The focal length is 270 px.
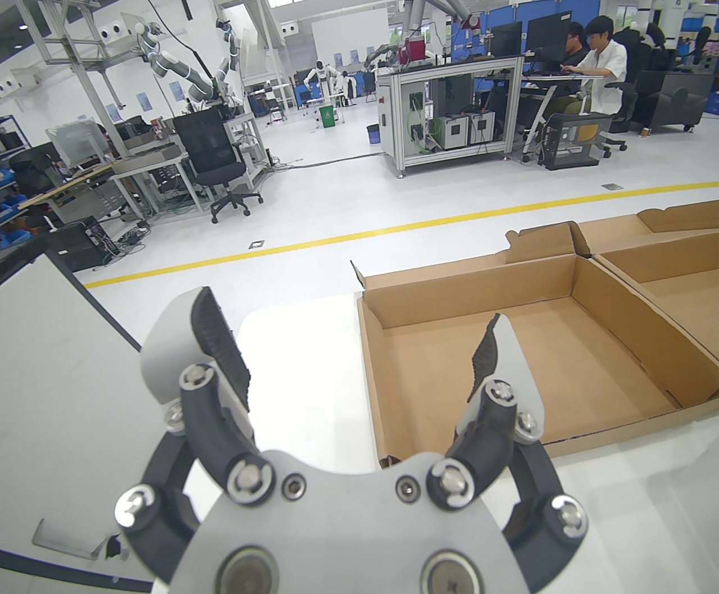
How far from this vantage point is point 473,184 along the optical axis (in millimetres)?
2498

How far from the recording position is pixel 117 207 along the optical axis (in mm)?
3389

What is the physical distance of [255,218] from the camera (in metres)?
2.779

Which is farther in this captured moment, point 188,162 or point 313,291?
point 188,162

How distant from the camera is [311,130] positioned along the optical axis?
539.0 cm

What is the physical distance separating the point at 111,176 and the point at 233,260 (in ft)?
6.945

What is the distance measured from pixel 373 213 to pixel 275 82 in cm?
570.0

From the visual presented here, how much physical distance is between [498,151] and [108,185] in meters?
4.711

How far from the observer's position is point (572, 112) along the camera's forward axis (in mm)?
2458

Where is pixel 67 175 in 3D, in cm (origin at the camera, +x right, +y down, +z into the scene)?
(-315.1, -139.8, 273.4)

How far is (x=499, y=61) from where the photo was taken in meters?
2.407

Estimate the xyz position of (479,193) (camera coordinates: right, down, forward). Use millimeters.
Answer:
(1146, -952, 2341)

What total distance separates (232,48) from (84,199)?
111.80 inches

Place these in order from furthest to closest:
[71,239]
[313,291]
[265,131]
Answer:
1. [265,131]
2. [71,239]
3. [313,291]

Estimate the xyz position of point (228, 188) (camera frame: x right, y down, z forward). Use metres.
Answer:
(-1.375, -1.270, 2.980)

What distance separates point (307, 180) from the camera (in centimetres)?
339.0

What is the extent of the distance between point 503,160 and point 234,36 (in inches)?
155.06

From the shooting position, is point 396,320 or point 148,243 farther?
point 148,243

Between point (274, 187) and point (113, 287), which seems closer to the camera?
point (113, 287)

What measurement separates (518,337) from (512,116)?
3464 millimetres

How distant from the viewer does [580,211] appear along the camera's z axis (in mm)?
1897

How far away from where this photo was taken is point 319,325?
0.450 metres

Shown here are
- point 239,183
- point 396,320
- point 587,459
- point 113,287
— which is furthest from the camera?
point 239,183
